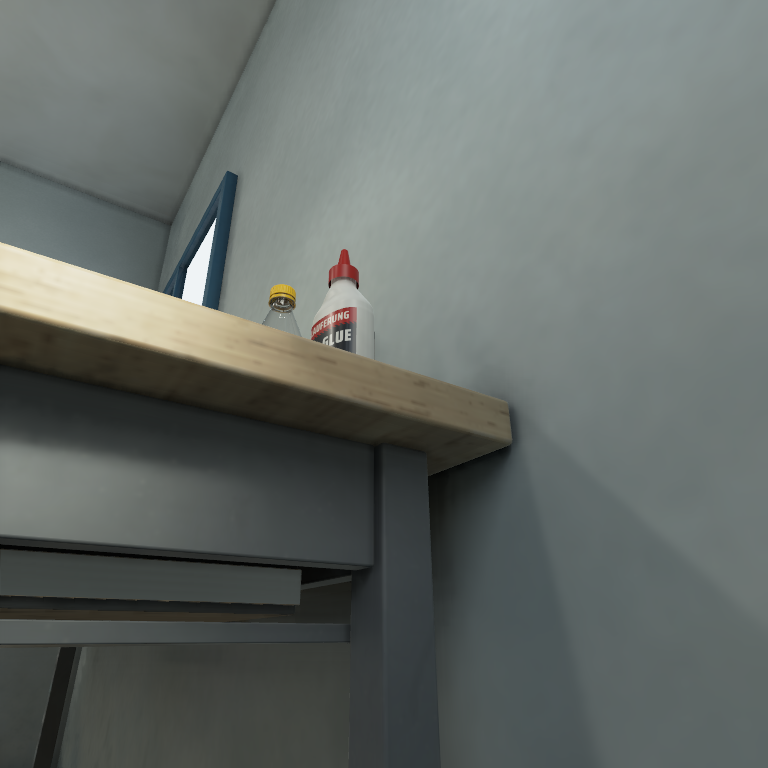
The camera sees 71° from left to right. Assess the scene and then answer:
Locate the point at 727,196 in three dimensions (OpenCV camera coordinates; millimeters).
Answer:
(208, -113, 326)

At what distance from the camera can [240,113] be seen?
182.5cm

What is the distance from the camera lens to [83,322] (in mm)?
266

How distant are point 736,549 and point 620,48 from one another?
384 mm

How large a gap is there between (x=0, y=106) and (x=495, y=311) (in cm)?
251.2

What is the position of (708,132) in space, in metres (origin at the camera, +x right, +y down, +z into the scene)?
(0.209, -0.162, 0.347)

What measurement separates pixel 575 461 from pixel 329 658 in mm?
360

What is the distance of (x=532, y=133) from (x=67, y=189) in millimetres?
2629

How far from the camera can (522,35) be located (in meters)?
0.547

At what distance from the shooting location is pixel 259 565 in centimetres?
38.0

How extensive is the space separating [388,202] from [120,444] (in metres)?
0.512

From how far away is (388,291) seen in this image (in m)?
0.652

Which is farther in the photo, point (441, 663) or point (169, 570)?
point (441, 663)

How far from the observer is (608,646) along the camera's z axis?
320 millimetres

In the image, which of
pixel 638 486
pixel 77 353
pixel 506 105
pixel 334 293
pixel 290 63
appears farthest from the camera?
pixel 290 63

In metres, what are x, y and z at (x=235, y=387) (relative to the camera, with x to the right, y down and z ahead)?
(-0.088, 0.002, 0.321)

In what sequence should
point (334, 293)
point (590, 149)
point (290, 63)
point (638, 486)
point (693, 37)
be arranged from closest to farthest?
1. point (638, 486)
2. point (693, 37)
3. point (590, 149)
4. point (334, 293)
5. point (290, 63)

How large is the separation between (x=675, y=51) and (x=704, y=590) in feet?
1.188

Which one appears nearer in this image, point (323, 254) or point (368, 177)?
point (368, 177)

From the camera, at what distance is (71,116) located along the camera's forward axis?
215.7cm

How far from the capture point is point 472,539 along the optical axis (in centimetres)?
43.4

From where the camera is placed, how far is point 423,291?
1.923ft

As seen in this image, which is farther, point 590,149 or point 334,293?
point 334,293
